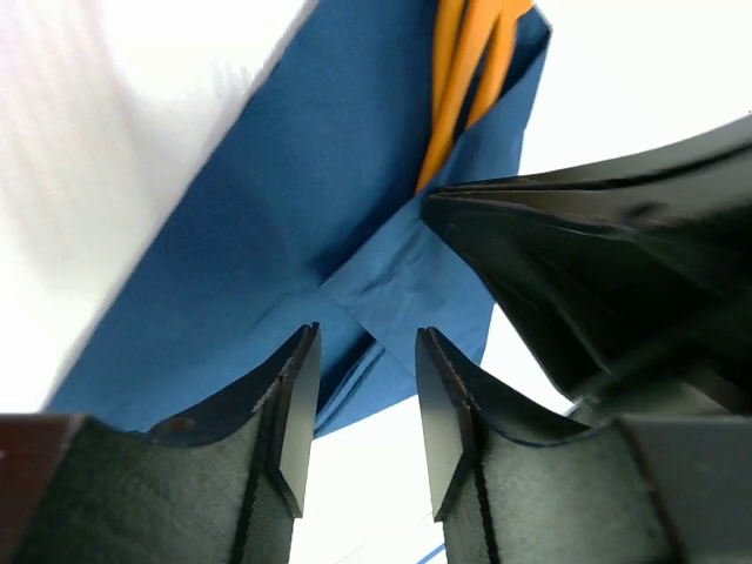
Is the utensils at x=464, y=71 right of the gripper or left of it? -> right
Along the direction of approach, how far does the utensils at x=464, y=71 lie ahead of the tips, in millimetres? Number only. -> 63
